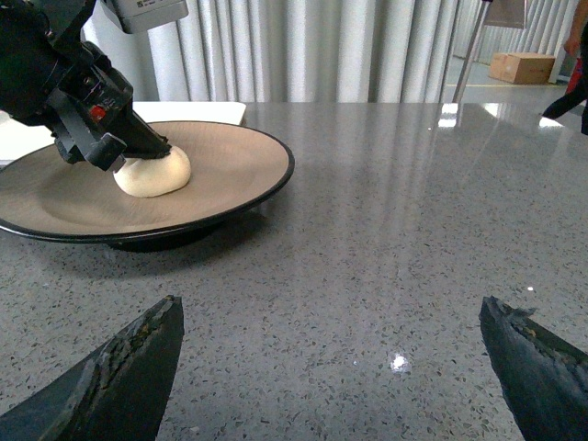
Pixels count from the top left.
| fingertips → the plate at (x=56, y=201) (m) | 0.258 |
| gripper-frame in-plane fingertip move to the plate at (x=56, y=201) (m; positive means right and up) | -0.188, -0.052 |
